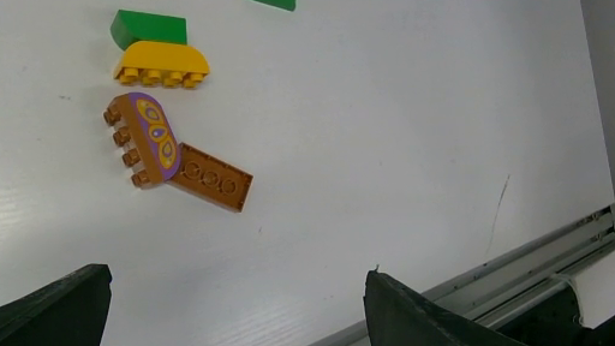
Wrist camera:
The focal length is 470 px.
To grab the yellow curved brick at x=153, y=63, should the gripper head right or left in the camera's view?
1) left
2) right
1
As a diptych made by cutting this image in two, which panel shows the yellow curved brick at x=153, y=63, right or left?
1) left
2) right
1
